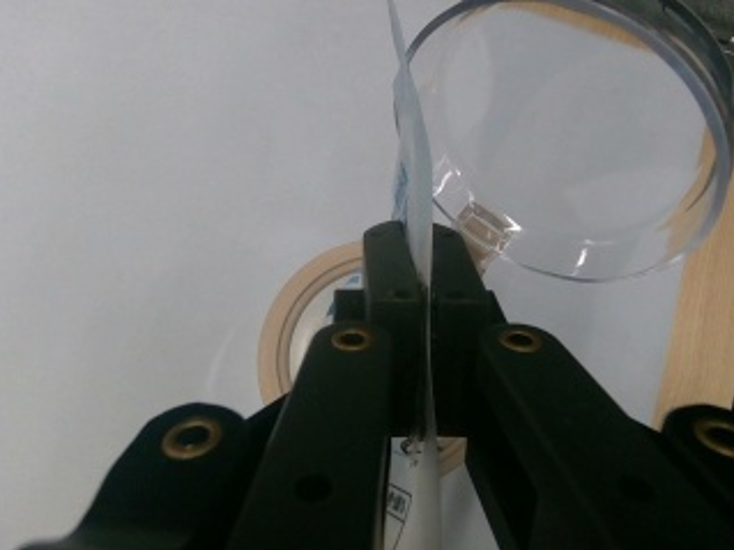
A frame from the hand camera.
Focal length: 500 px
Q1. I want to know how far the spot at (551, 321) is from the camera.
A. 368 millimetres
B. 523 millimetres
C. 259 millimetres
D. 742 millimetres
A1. C.

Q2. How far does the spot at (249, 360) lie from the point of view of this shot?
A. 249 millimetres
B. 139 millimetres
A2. A.

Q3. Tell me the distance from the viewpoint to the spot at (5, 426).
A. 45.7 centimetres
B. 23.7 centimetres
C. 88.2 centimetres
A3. B.

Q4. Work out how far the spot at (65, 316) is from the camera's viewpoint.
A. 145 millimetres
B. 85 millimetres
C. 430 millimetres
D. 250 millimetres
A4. D.

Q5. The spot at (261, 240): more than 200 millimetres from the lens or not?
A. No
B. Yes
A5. B.

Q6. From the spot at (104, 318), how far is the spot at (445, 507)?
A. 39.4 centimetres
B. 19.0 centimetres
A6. B.

